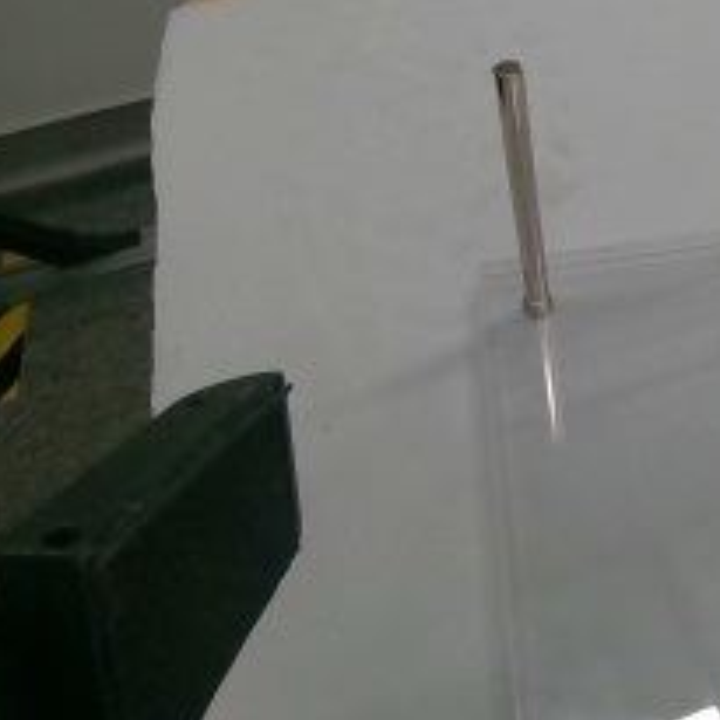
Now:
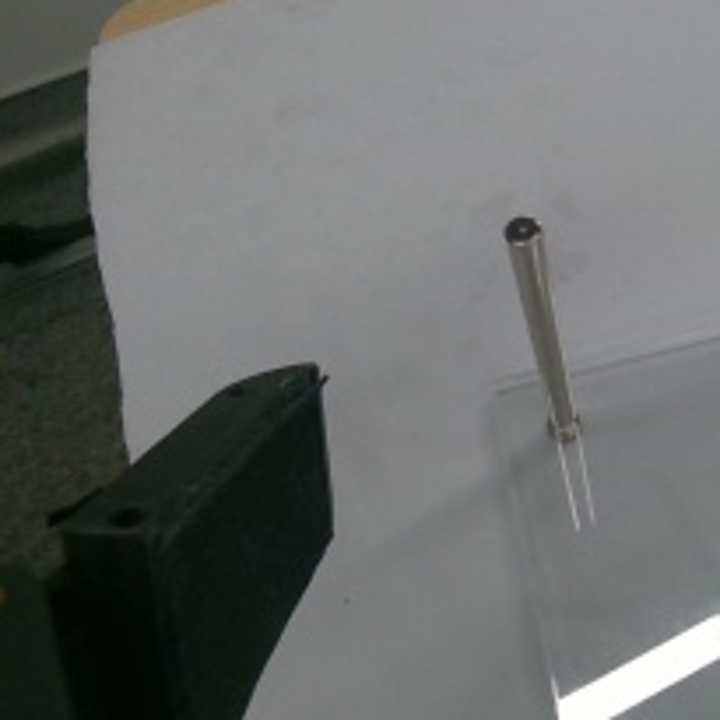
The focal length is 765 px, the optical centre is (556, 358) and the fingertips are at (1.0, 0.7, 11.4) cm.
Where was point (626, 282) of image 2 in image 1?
[612, 204]
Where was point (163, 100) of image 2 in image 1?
[225, 51]
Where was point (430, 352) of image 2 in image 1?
[429, 246]
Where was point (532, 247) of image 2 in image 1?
[512, 81]
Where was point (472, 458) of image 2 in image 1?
[454, 329]
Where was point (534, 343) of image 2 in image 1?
[514, 199]
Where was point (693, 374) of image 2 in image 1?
[661, 275]
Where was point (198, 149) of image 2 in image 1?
[250, 89]
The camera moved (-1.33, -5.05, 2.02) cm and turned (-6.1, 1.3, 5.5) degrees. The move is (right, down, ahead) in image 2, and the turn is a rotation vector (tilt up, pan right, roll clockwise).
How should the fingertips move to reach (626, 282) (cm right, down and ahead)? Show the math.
In image 1: (612, 204)
Lens distortion: small
Corrected for the turn = (612, 204) rotated by (6.1, -1.3, -5.5) degrees = (577, 113)
Disparity in y = 113 − 282 = -169 px
Pixels from centre = 113 − 358 = -245 px
Depth = (focal length × move down − pixels from centre × move ahead) / disparity = (765 × (-5.05) − (-245) × 2.02) / (-169) = (-3863.25 − (-494.9)) / (-169) = -3368.35 / (-169) = 19.9 cm
Right of the camera = (x − centre x) × depth / focal length = (626 − 556) × 19.9 / 765 = 1.8 cm
Down from the camera = (y − centre y) × depth / focal length = (282 − 358) × 19.9 / 765 = -2.0 cm
Offset = (right, down, depth) − fingertips = (1.8, -2.0, 19.9) − (1.0, 0.7, 11.4) = (0.8, -2.7, 8.5) cm
Between the fingers? no
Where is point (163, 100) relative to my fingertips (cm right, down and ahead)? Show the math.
In image 1: (225, 51)
Lens distortion: small
Corrected for the turn = (225, 51) rotated by (6.1, -1.3, -5.5) degrees = (154, -15)
Disparity in y = -15 − 100 = -115 px
Pixels from centre = -15 − 358 = -373 px
Depth = (focal length × move down − pixels from centre × move ahead) / disparity = (765 × (-5.05) − (-373) × 2.02) / (-115) = (-3863.25 − (-753.46)) / (-115) = -3109.79 / (-115) = 27.0 cm
Right of the camera ≈ -14.0 cm
Down from the camera ≈ -9.2 cm
Offset = (right, down, depth) − fingertips = (-14.0, -9.2, 27.0) − (1.0, 0.7, 11.4) = (-15.0, -9.9, 15.6) cm
Between the fingers? no
